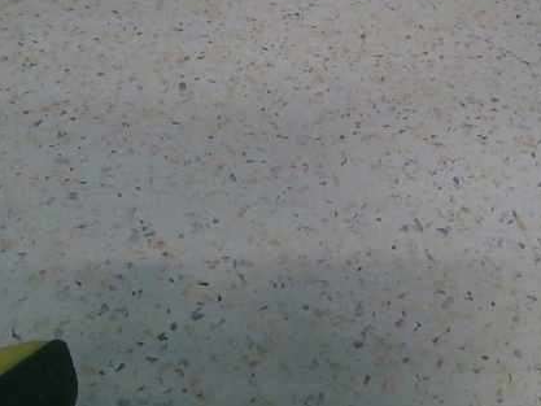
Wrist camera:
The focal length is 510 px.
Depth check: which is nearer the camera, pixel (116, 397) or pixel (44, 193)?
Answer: pixel (116, 397)
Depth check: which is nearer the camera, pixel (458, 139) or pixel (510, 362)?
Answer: pixel (510, 362)
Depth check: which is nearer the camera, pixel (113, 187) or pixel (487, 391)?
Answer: pixel (487, 391)
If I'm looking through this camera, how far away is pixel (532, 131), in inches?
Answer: 8.5
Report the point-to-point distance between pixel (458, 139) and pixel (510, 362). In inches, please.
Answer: 3.8
